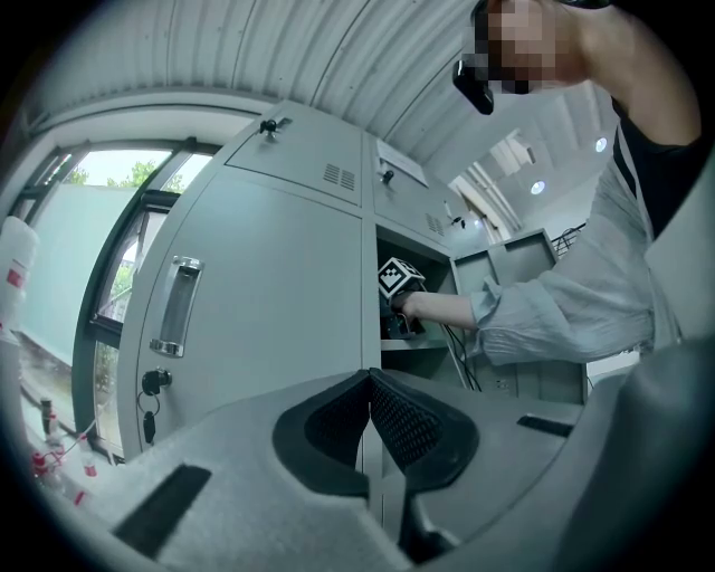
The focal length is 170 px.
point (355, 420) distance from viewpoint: 0.086 m
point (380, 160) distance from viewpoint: 0.430 m
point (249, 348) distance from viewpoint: 0.151 m
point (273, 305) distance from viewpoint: 0.178 m
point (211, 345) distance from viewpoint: 0.132 m
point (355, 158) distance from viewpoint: 0.370 m
